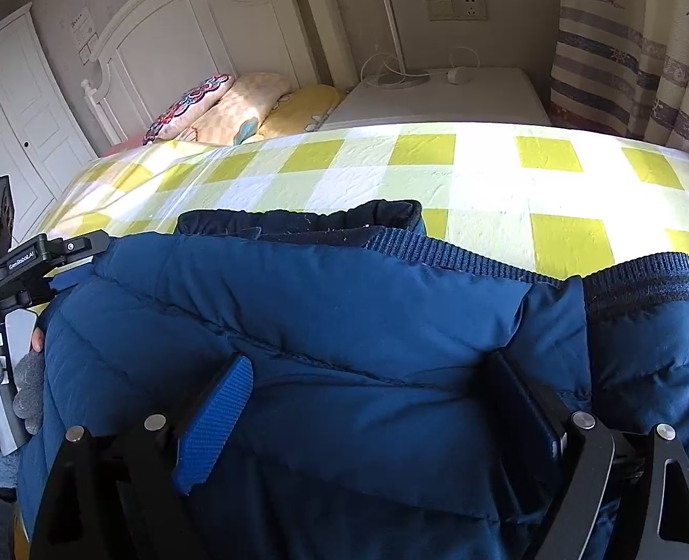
Could you check which is nearer to the camera, the spot at pixel (219, 132) or the spot at pixel (178, 443)?
a) the spot at pixel (178, 443) b) the spot at pixel (219, 132)
a) the spot at pixel (178, 443)
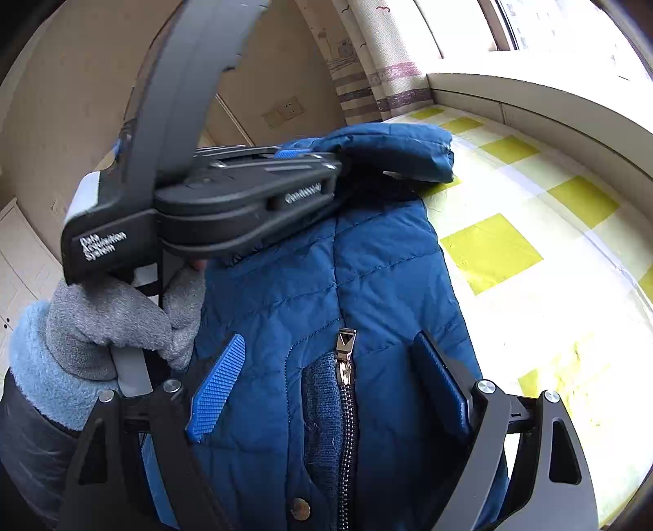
Could you check which is nearer to the camera, the spot at pixel (211, 420) or the spot at pixel (352, 291)?
a) the spot at pixel (211, 420) b) the spot at pixel (352, 291)
a) the spot at pixel (211, 420)
